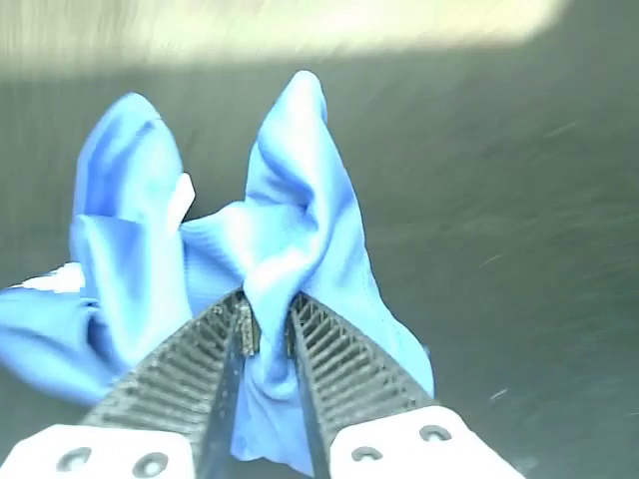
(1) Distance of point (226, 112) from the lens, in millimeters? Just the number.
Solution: 287
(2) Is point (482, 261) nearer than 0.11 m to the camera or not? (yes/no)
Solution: No.
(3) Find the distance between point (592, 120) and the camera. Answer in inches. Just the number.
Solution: 10.3
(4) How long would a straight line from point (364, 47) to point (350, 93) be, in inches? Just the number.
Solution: 1.1
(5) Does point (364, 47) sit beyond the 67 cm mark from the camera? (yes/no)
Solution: No.
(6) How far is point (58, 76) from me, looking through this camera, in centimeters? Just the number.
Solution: 29.5
